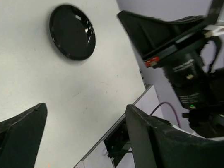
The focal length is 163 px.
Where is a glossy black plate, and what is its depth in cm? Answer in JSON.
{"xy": [72, 31], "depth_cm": 43.4}
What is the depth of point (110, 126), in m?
0.519
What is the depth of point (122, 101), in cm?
57.6
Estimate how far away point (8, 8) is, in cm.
33.1
